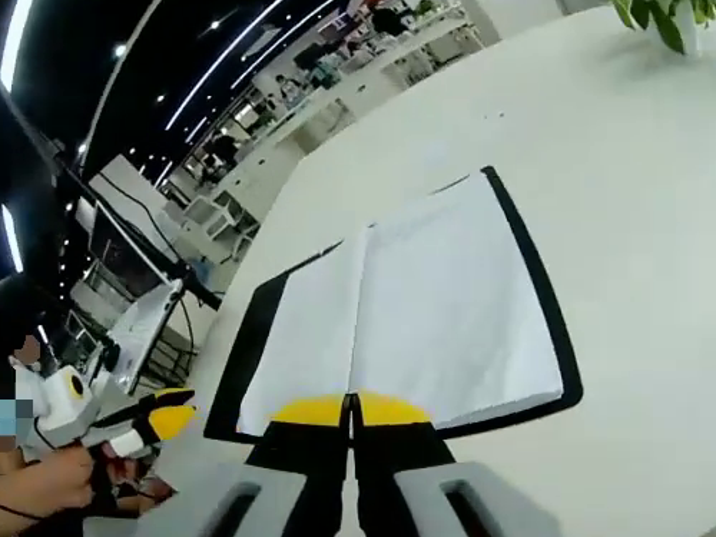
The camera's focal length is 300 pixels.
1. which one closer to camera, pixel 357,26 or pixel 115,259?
Pixel 115,259.
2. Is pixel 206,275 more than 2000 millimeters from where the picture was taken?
Yes.
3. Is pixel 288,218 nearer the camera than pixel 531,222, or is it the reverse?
Pixel 531,222.
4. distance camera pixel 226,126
5159 millimeters.
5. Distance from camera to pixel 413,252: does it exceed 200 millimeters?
Yes.
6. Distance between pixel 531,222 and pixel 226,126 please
6275 millimeters.
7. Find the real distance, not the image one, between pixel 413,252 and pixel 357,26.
5161 millimeters.
